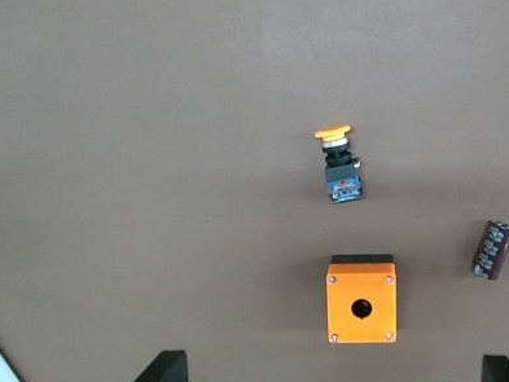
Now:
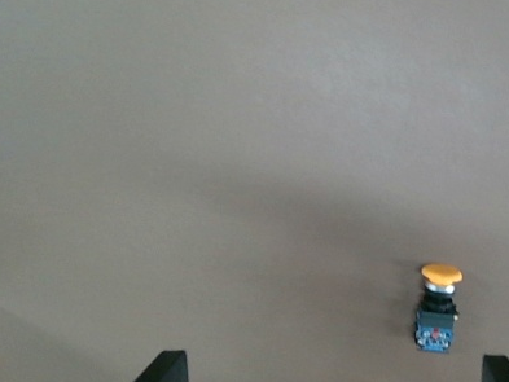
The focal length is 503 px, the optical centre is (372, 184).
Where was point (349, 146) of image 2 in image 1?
[217, 47]
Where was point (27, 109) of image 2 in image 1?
out of view
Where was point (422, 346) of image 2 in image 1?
[336, 199]
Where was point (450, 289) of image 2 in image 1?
[343, 141]
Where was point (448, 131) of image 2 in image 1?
[298, 3]
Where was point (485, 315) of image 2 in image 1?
[387, 158]
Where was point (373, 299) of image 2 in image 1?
[286, 175]
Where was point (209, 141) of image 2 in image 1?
[98, 82]
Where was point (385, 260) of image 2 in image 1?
[284, 137]
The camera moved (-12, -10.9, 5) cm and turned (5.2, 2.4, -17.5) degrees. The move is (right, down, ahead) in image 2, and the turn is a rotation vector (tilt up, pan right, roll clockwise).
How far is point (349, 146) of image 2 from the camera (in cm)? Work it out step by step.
Same point in image 1: (217, 47)
Lens distortion: small
Corrected for the turn = (217, 47) rotated by (-5.2, -2.4, 17.5) degrees = (239, 50)
Shift in x = 239 - 349 = -110 px
Pixels from centre = 239 - 372 = -133 px
Depth = (focal length · move right - pixels from centre · move ahead) / shift = (503 · (-12) - (-133) · 5) / (-110) = (-6036 - (-665)) / (-110) = -5371 / (-110) = 48.8 cm
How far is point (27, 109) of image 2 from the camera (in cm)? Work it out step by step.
Same point in image 1: out of view, so can't triangulate
Depth ≈ 48.6 cm
